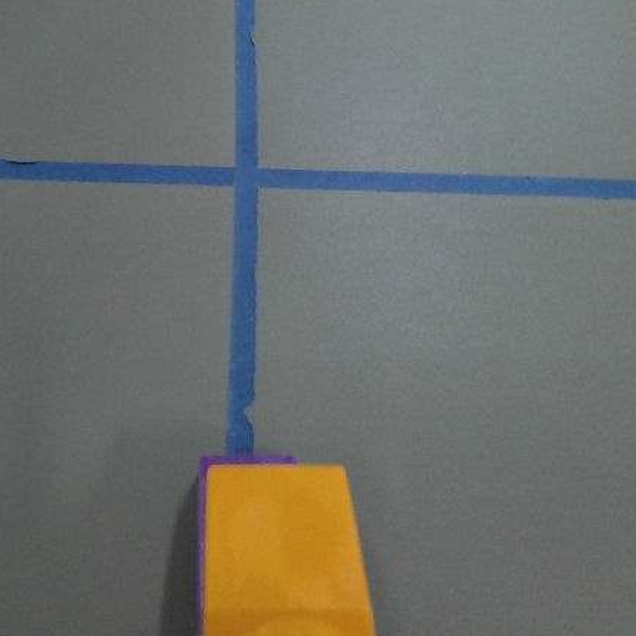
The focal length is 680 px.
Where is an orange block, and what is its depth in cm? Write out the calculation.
Position in the image: (288, 604)
Opposite edges: (205, 567), (363, 567)
Span in the image = 363 - 205 = 158 px
Physical span ≈ 3.5 cm
Distance = focal length × physical span / span in the image = 680 × 3.5 / 158 = 15.1 cm
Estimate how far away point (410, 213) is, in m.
0.28
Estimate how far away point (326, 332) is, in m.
0.26
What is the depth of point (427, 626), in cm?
21.3
